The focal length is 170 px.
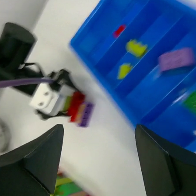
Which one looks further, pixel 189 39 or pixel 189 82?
pixel 189 39

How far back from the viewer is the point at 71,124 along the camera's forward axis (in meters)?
0.47

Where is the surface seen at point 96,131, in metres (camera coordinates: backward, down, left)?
(-0.419, 0.083, 0.003)

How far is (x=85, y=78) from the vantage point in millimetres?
479

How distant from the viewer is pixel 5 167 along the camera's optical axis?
59mm

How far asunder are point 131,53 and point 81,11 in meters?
0.26

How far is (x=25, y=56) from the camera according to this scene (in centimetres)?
33.1

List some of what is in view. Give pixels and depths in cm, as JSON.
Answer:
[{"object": "tray", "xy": [103, 61], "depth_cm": 39.1}]

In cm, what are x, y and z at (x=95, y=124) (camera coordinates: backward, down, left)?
(-42.5, 6.7, 0.5)

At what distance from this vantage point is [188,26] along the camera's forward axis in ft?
1.01

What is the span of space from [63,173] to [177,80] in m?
0.36

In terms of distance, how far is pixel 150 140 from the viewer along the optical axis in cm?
10.3

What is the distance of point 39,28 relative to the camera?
678 millimetres

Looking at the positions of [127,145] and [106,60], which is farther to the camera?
[106,60]

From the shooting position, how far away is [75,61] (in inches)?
20.30

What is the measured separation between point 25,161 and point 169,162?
0.06 metres

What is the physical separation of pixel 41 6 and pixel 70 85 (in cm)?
55.1

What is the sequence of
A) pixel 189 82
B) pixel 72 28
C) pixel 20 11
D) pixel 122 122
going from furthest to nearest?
pixel 20 11, pixel 72 28, pixel 122 122, pixel 189 82
